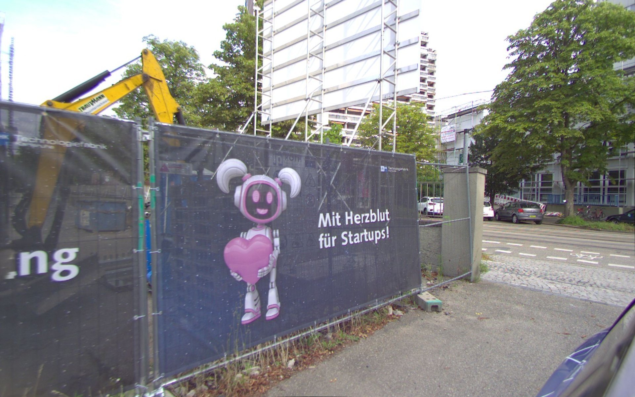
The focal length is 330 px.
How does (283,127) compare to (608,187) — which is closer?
(283,127)

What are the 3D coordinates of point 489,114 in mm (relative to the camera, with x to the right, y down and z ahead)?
(11597, -5048, 21538)

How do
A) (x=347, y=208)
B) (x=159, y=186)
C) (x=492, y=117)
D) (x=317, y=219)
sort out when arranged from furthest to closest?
(x=492, y=117) > (x=347, y=208) > (x=317, y=219) > (x=159, y=186)

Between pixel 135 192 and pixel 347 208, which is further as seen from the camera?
pixel 347 208

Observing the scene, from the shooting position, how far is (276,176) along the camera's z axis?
3.07 metres

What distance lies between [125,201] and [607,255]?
12576mm

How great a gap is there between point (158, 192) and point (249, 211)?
2.47ft

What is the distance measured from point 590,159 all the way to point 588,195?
10.3 meters

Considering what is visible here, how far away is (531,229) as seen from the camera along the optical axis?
1669 cm

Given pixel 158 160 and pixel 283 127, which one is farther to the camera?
pixel 283 127

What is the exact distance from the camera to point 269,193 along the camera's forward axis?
297 centimetres

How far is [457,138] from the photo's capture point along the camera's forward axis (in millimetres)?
40972

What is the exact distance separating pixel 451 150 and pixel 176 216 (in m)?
44.3

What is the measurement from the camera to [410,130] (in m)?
29.7

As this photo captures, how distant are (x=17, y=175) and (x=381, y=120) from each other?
5.32 metres

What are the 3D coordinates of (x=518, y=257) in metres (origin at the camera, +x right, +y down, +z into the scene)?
(5.79, 1.71, 9.27)

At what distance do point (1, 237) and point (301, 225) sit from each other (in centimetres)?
212

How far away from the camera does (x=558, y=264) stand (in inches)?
328

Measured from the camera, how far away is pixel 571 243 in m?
11.7

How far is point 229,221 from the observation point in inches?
106

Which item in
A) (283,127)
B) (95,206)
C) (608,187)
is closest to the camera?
(95,206)

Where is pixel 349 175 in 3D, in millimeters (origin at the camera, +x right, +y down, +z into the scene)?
(408, -206, 3677)

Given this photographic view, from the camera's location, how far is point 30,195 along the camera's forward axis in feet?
6.08
